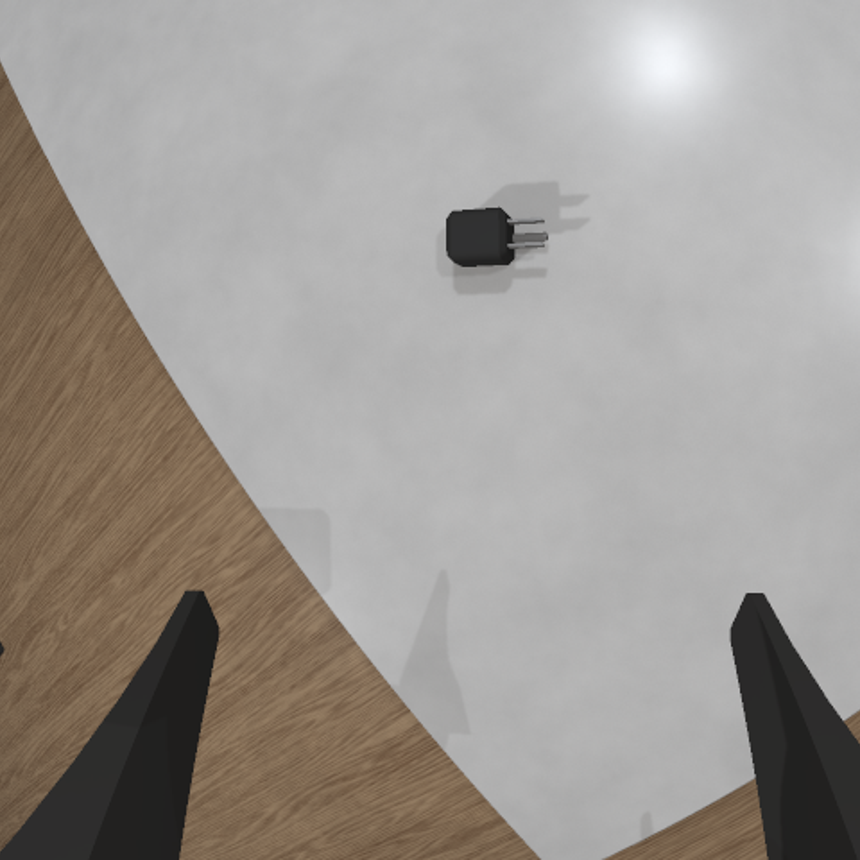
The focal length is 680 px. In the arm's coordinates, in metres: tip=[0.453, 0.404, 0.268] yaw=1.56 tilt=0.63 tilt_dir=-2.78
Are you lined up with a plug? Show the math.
Plug: at (488, 237)
Spot straight below the gripper: (599, 453)
Offset right in the picture ≈ -0.053 m
Offset up in the picture ≈ 0.109 m
Picture right, in the arm's axes = (cos(yaw), sin(yaw)) = (cos(1.56), sin(1.56)) = (0.011, 1.000)
Picture up, in the arm's axes = (-sin(yaw), cos(yaw)) = (-1.000, 0.011)
Move = offset right × picture right + offset up × picture up = -0.053 × (0.011, 1.000) + 0.109 × (-1.000, 0.011) = (-0.110, -0.052) m
Goal = tip + move = (0.453, 0.404) + (-0.110, -0.052) = (0.343, 0.352) m
Length of the move = √((-0.110)² + (-0.052)²) = 0.122 m
Lined up (within 0.02 m)? 0.122 ≥ 0.02, so no
